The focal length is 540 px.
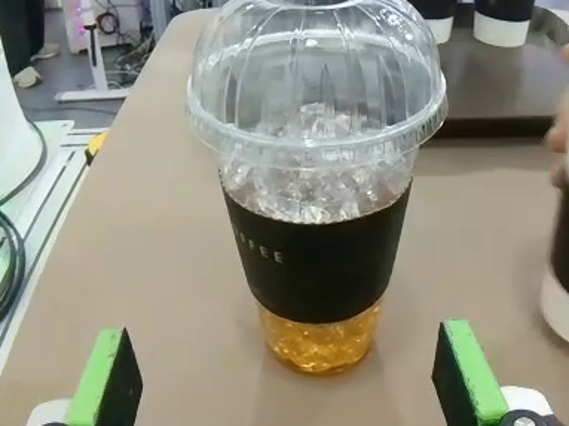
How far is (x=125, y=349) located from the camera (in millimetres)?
137

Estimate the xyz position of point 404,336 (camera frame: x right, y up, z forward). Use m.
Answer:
(0.062, -0.066, 0.274)

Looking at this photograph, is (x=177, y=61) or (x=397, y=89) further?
(x=177, y=61)

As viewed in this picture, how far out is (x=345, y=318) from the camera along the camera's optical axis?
0.724 feet

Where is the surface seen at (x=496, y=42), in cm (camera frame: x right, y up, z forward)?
(23.7, 19.1, 55.0)

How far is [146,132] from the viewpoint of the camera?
1.459 feet

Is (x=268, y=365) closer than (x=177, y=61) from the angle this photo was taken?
Yes

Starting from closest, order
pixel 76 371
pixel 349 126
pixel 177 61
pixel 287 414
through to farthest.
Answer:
1. pixel 349 126
2. pixel 287 414
3. pixel 76 371
4. pixel 177 61

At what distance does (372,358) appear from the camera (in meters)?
0.265

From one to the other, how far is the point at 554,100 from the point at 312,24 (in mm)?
395

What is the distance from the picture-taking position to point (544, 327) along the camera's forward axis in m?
0.268

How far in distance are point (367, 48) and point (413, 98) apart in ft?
0.071

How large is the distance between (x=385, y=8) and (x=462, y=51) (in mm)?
430

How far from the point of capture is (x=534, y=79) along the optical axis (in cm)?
49.3

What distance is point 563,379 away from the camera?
0.791 feet

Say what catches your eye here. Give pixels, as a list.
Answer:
- clear dome-lidded coffee (317, 232)

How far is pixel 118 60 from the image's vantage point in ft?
8.554

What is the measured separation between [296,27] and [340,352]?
152mm
